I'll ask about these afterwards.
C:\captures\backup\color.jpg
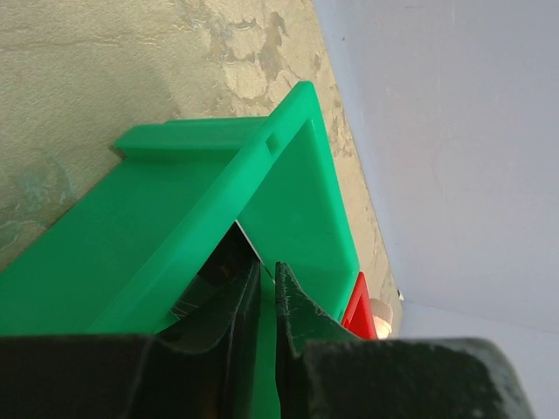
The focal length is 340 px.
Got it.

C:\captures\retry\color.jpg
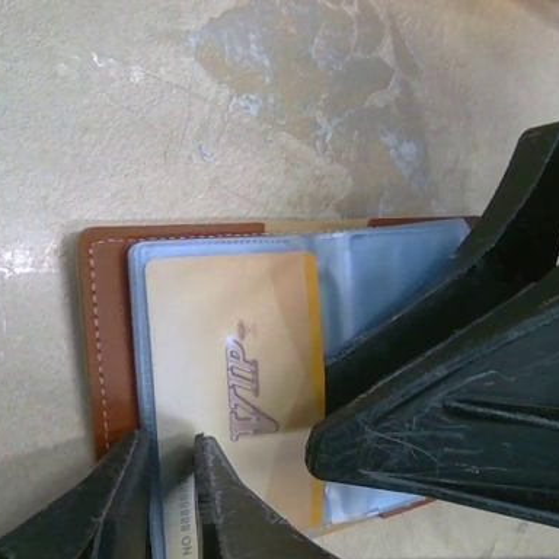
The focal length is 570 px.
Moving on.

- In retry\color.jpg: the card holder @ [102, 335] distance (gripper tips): 0.034 meters
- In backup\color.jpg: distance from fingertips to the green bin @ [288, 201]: 0.032 meters
